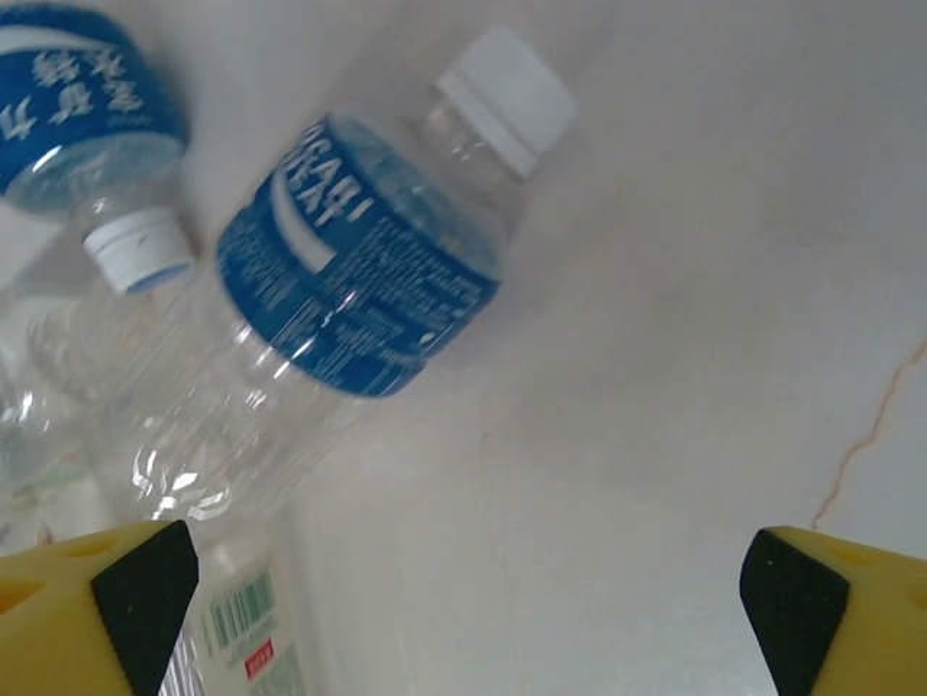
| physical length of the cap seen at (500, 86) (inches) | 1.2 |
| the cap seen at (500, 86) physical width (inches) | 0.8 |
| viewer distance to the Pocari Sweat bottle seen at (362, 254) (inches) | 4.8 |
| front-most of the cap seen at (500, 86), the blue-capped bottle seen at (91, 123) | cap |
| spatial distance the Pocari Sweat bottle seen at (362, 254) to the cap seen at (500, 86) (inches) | 1.9 |
